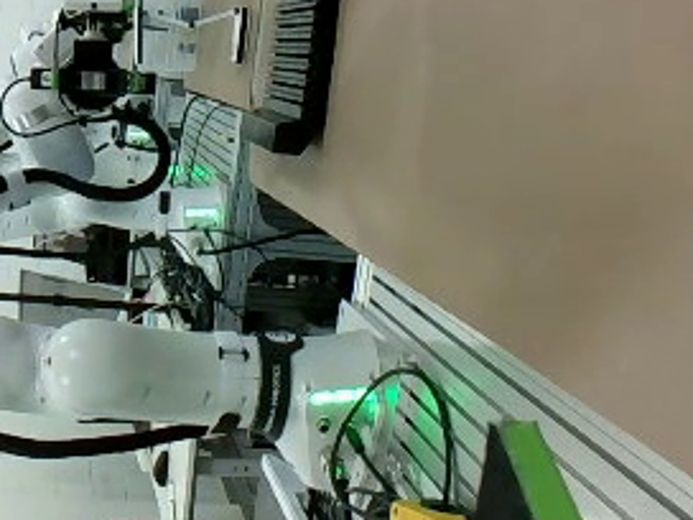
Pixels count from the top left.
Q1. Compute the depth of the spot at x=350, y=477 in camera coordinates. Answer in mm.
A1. 1049

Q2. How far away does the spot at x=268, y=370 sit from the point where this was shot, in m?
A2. 1.044

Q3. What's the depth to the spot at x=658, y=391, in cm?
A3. 38.2

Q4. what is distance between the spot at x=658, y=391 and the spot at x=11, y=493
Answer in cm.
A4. 496.4

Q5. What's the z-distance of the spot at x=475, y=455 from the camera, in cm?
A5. 85.0

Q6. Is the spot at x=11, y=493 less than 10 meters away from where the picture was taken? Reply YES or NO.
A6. YES

